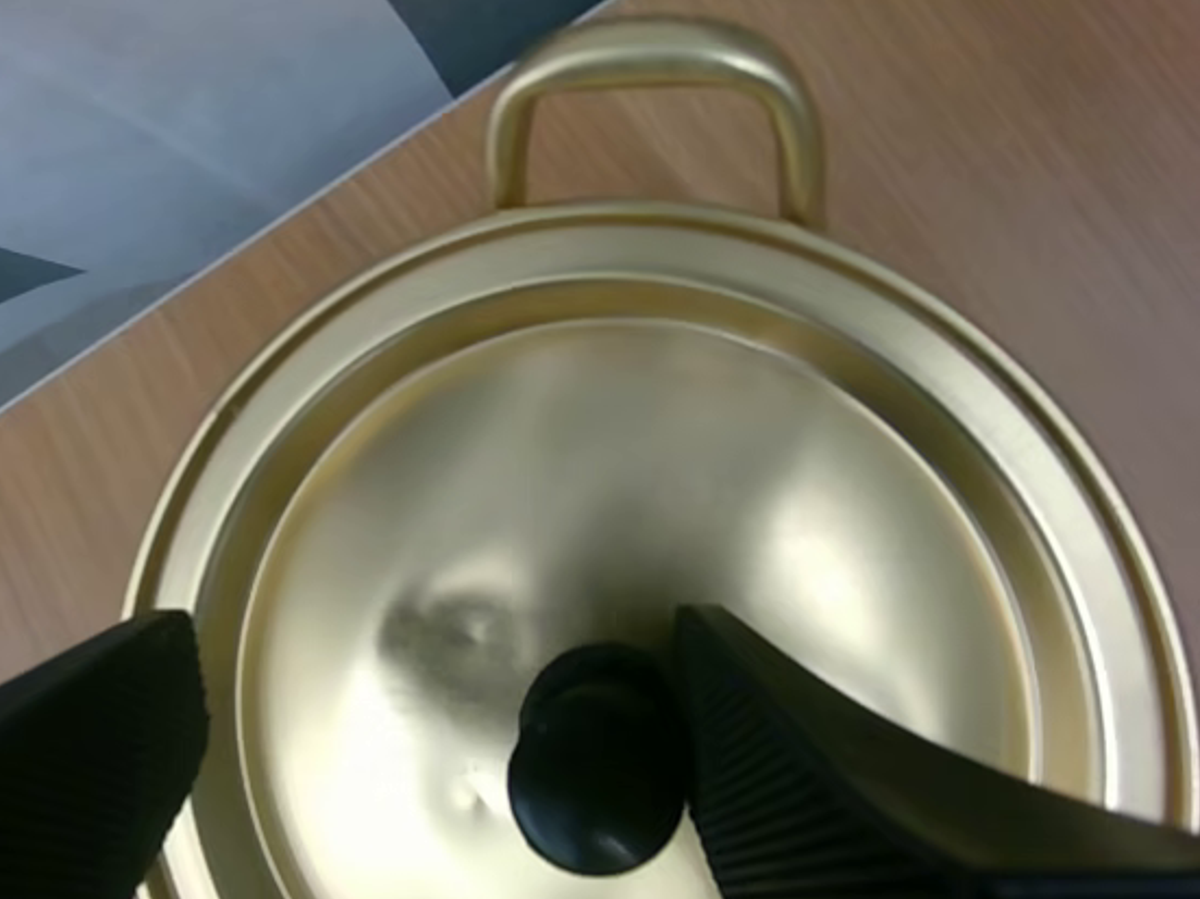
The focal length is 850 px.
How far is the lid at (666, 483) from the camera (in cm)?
14.7
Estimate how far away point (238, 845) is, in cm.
15.2
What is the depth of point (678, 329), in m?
0.155
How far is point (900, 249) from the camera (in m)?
0.220
